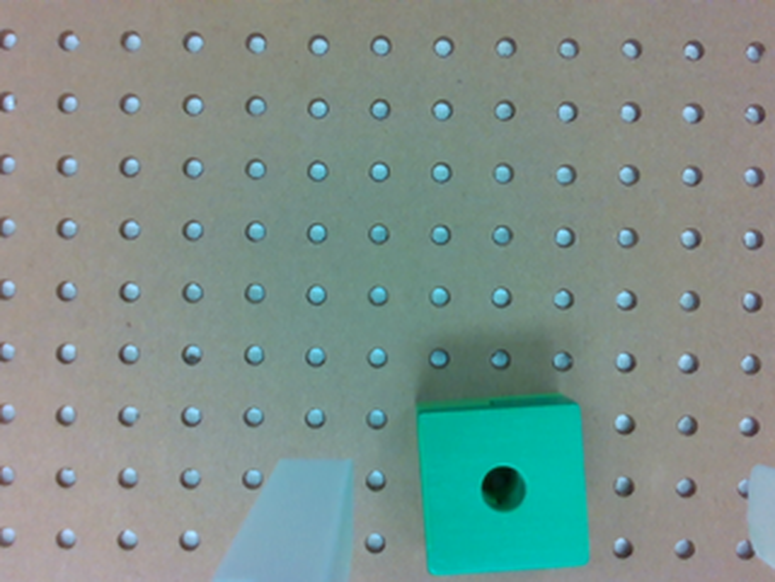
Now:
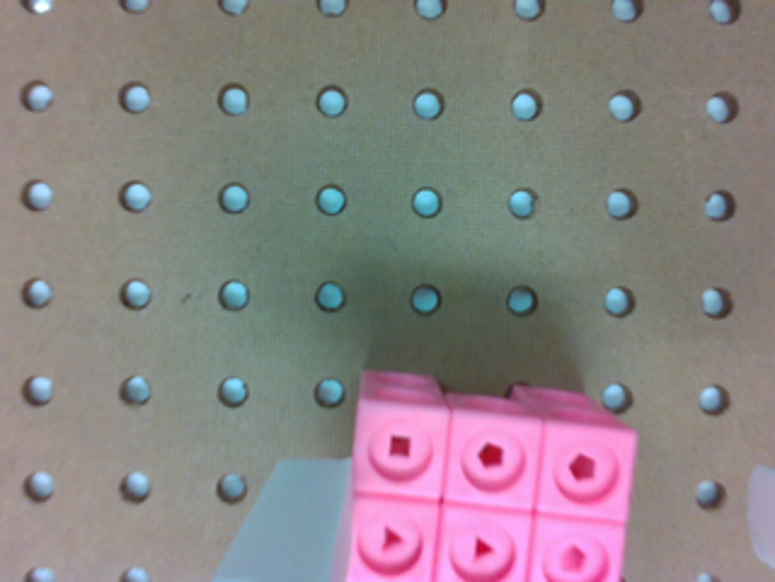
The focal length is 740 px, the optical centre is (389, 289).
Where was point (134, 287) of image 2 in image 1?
out of view
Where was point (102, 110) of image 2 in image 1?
out of view
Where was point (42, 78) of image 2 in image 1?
out of view
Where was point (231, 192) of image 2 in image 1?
out of view
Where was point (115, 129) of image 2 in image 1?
out of view
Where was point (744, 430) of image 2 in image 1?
out of view
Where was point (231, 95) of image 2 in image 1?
out of view
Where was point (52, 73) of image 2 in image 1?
out of view
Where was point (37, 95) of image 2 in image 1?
out of view
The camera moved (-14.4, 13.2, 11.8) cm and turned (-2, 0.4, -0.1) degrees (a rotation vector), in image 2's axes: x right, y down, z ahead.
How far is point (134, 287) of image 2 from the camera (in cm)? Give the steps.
Same point in image 1: out of view, so can't triangulate
Estimated depth ≈ 18.9 cm
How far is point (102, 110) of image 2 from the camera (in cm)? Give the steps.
Same point in image 1: out of view, so can't triangulate
Estimated depth ≈ 18.6 cm
